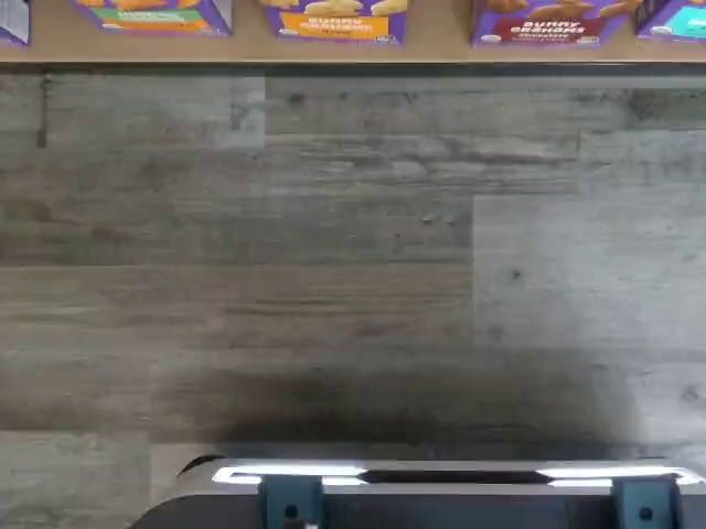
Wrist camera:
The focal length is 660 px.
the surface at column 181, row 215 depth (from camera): 80 cm
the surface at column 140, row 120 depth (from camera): 80 cm
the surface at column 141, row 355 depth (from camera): 80 cm
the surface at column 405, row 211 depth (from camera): 79 cm
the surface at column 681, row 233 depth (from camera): 79 cm
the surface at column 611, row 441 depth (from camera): 79 cm
